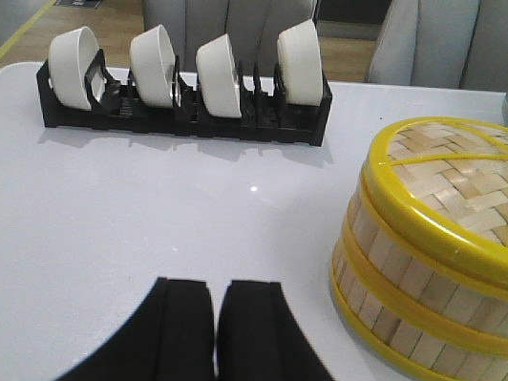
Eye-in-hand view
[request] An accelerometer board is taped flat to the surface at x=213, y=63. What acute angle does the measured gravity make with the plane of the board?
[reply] 42°
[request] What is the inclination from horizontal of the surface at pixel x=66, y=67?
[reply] 61°
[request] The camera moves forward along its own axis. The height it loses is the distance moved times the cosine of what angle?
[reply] 54°
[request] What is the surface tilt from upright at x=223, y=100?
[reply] 7°
